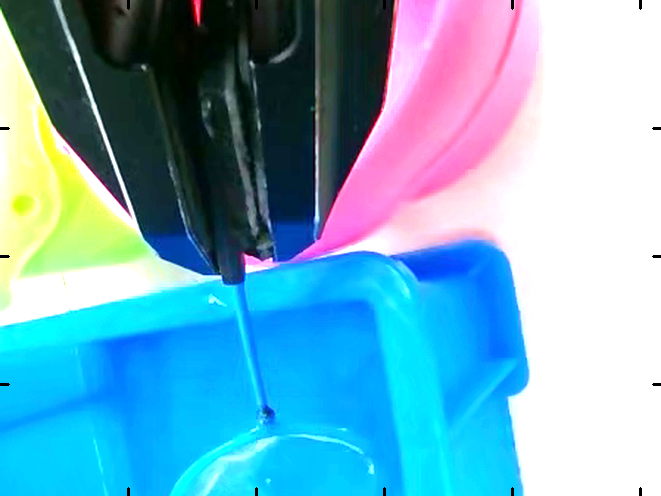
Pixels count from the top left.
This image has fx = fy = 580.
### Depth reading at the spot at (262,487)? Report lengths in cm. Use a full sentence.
The spot at (262,487) lies at roughly 18.5 cm from the camera.

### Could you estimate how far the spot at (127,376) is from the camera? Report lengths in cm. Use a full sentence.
Measured from the camera, the spot at (127,376) is 26.2 cm away.

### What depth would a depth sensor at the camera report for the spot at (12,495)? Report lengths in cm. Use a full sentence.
The camera sees the spot at (12,495) at a depth of 21.8 cm.

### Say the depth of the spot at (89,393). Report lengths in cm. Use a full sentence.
From the look of it, the spot at (89,393) is 25.3 cm from the camera.

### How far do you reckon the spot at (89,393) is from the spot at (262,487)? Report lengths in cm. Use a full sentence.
From the spot at (89,393) to the spot at (262,487) it is 11.3 cm.

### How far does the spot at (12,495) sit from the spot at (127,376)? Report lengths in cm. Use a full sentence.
The direct distance between the spot at (127,376) and the spot at (12,495) works out to 6.9 cm.

